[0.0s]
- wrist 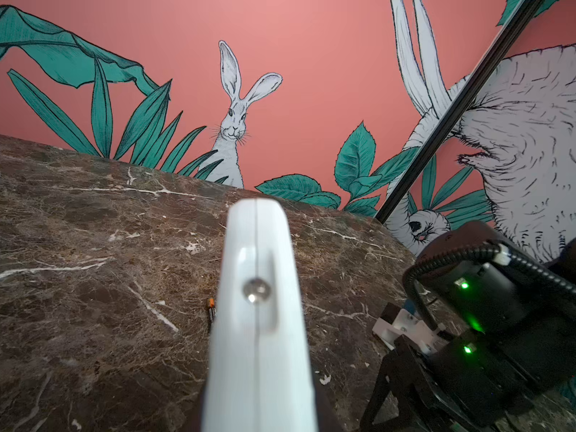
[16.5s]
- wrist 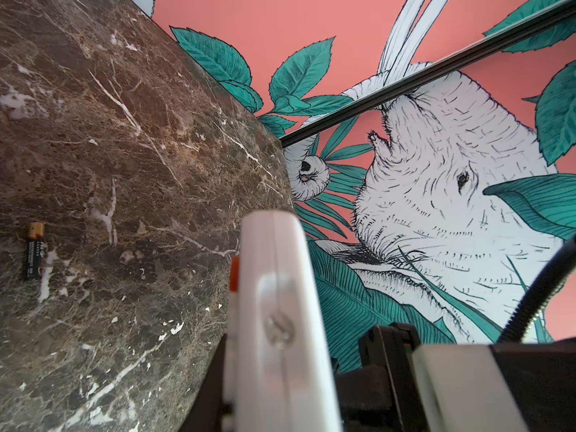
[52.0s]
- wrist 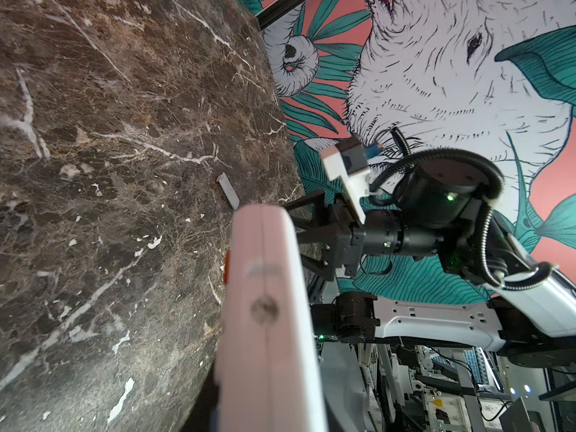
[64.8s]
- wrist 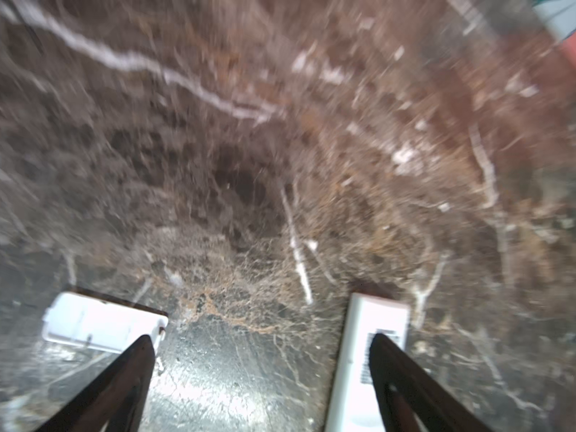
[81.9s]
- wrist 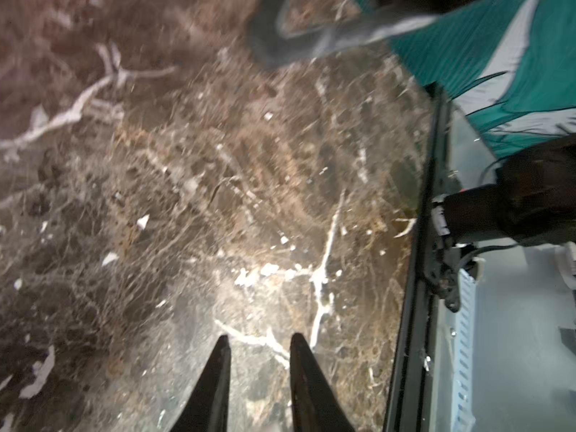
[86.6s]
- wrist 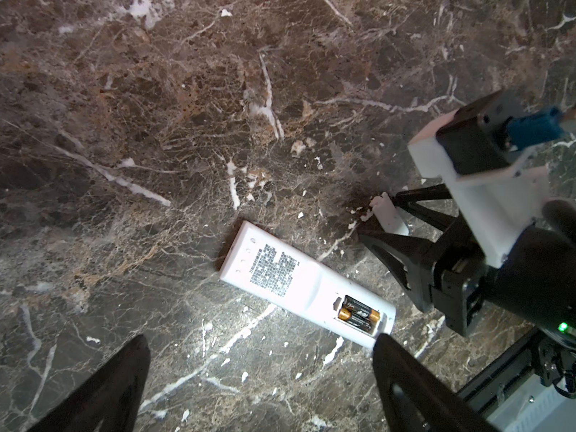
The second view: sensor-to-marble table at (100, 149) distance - 24 cm
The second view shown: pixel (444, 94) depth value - 78 cm
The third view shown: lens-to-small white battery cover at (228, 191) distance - 39 cm
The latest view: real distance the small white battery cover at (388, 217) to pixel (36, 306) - 32 cm
